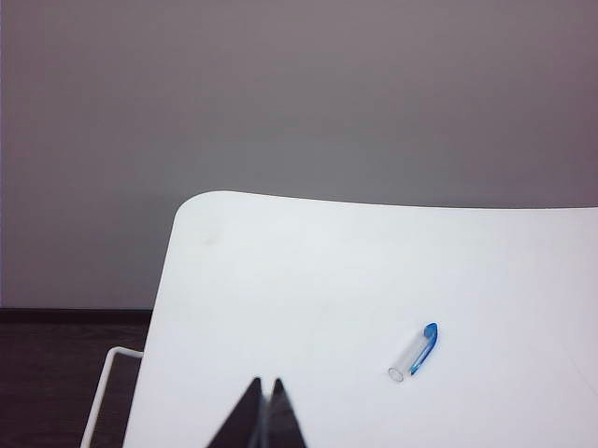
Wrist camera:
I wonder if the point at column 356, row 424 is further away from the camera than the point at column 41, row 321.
nope
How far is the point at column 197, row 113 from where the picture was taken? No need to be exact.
76 centimetres
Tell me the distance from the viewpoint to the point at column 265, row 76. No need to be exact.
72 centimetres
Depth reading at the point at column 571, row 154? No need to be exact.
87 centimetres
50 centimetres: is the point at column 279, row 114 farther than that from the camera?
yep
